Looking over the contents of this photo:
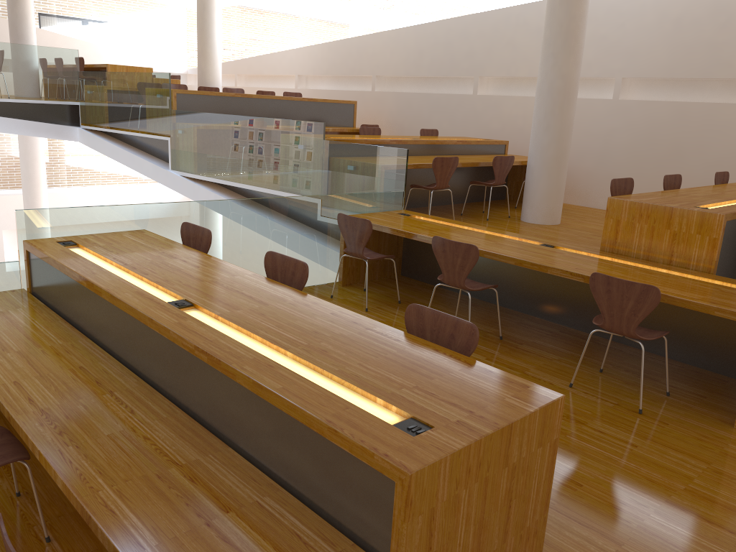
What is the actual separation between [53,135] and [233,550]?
9506 millimetres

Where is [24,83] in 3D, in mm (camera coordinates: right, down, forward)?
(-4972, -2786, 9235)

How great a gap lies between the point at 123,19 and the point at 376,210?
1172 centimetres

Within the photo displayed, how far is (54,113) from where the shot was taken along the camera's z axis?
9.84 metres

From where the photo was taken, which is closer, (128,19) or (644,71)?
(644,71)

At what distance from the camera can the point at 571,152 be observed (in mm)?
8495

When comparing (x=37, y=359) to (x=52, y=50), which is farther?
(x=52, y=50)

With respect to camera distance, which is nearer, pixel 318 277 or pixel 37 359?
pixel 37 359

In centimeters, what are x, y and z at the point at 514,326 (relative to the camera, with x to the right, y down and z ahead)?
(107, 37, 467)

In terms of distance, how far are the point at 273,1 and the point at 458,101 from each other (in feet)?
17.7

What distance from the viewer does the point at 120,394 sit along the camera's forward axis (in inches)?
103

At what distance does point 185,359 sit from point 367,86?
31.8ft

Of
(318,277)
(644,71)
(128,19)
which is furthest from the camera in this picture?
(128,19)

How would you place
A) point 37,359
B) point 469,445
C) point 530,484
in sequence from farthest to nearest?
point 37,359 > point 530,484 > point 469,445

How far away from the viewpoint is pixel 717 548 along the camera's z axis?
92.3 inches

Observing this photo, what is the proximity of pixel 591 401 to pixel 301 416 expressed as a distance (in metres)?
2.14

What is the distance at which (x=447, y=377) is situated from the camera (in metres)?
2.21

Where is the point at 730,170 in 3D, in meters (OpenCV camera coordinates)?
(4.06, -1.18, 7.14)

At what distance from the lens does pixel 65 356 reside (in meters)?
2.96

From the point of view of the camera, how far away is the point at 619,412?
339 cm

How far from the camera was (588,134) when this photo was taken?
829 centimetres

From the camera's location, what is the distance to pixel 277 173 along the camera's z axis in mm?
6954

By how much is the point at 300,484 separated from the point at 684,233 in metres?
3.19
